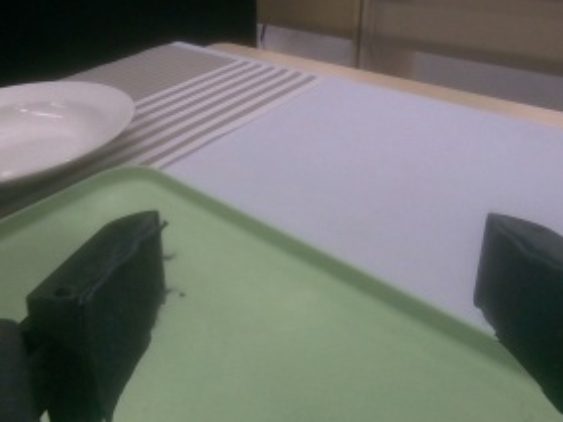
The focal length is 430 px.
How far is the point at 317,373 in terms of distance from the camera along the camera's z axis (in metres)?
0.21

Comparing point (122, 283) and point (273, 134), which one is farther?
point (273, 134)

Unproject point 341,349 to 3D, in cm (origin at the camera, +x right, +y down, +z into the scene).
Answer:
(3.1, 7.2, 22.6)

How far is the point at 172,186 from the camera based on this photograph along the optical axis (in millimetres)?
345

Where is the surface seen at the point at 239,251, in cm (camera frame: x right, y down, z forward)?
(-2.8, 2.7, 28.7)

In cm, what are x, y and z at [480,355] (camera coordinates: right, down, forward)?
(10.0, 7.3, 21.8)

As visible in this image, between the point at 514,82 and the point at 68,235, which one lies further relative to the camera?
the point at 514,82

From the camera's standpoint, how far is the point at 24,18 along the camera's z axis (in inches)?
22.27

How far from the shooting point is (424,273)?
27.2 cm

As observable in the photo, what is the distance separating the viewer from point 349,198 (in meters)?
0.34

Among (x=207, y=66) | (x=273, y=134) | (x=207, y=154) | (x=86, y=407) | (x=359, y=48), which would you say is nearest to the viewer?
(x=86, y=407)

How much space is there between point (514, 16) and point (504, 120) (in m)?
1.29

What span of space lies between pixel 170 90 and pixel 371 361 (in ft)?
1.40

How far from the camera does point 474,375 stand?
0.21 meters

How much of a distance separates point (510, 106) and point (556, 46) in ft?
4.03

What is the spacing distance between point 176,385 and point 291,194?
177mm

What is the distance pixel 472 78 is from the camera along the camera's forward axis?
64.79 inches

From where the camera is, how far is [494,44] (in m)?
1.54

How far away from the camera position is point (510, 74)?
157.3 centimetres

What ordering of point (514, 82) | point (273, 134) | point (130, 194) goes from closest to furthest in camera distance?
point (130, 194)
point (273, 134)
point (514, 82)

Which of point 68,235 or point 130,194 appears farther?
point 130,194

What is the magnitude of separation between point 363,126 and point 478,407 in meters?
0.30

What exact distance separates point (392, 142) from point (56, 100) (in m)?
0.35
